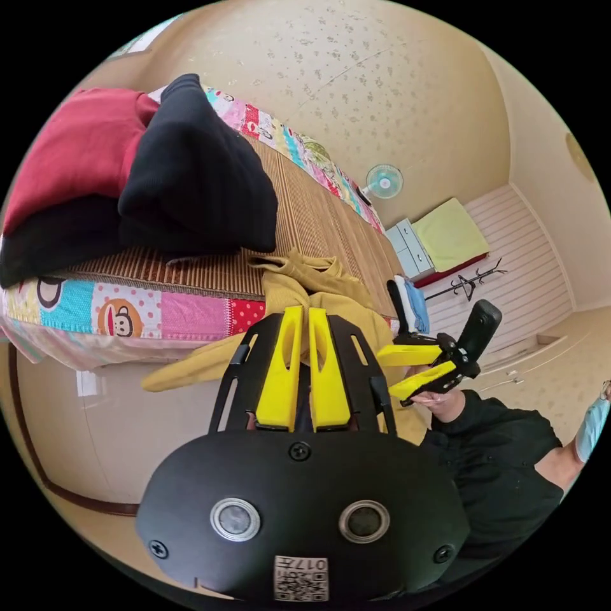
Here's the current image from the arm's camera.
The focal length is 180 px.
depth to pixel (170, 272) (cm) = 24.7
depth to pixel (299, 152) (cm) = 89.0
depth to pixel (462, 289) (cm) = 190.3
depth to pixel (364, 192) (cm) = 151.3
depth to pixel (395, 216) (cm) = 203.0
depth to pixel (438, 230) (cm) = 185.3
